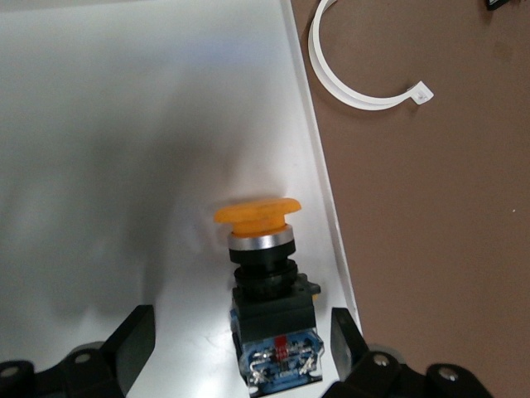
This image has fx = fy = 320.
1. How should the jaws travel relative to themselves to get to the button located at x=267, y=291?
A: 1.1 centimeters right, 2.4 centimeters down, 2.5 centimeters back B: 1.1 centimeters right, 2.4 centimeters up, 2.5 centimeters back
B
